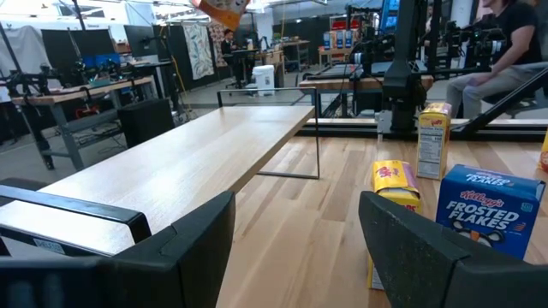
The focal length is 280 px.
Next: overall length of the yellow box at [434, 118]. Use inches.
5.3in

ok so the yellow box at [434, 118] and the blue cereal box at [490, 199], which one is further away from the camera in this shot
the yellow box

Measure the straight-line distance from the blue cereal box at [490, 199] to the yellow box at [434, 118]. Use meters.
0.254m

